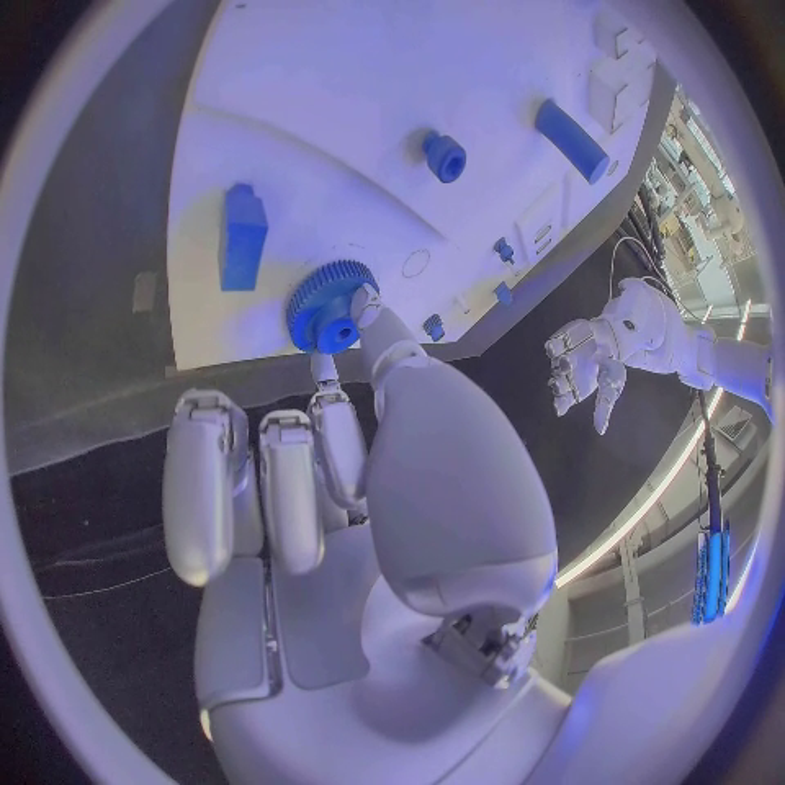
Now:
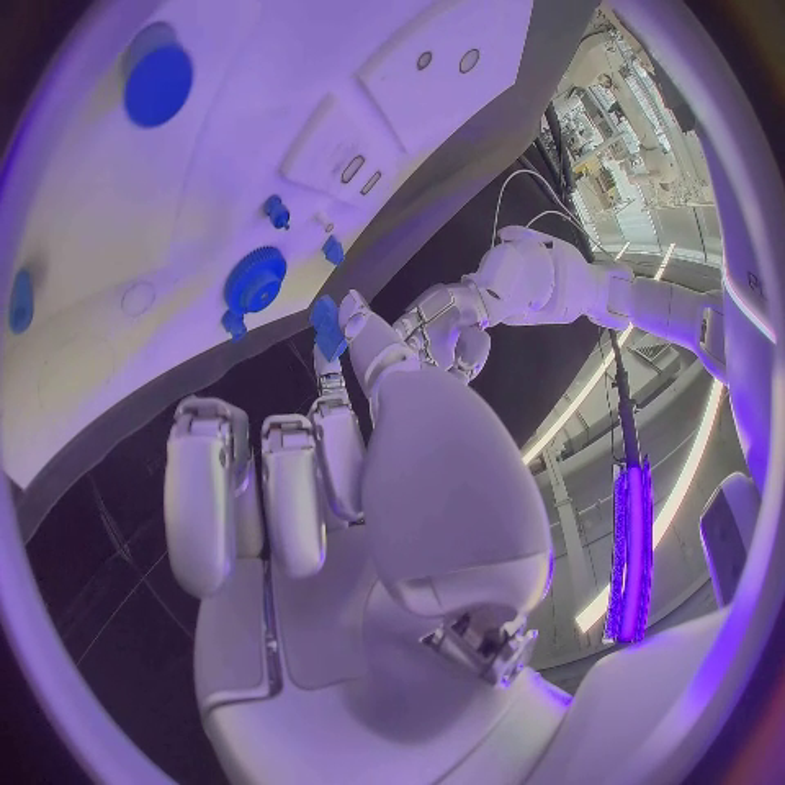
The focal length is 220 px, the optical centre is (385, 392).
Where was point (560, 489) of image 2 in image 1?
[632, 587]
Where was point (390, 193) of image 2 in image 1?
[543, 256]
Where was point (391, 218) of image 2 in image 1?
[533, 278]
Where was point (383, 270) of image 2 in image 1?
[504, 327]
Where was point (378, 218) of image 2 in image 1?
[528, 275]
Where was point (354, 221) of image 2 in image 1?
[518, 274]
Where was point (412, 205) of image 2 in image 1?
[547, 269]
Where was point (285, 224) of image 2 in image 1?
[512, 258]
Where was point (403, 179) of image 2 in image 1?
[554, 246]
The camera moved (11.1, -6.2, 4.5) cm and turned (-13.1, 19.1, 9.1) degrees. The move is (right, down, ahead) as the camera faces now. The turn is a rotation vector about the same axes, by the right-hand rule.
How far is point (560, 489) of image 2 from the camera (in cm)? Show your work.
In image 1: (632, 587)
Lens distortion: too large to triangulate
Depth by eye ≈ 187.5 cm
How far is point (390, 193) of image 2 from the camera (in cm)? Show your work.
In image 1: (543, 256)
Lens distortion: too large to triangulate
Depth by eye ≈ 22.5 cm
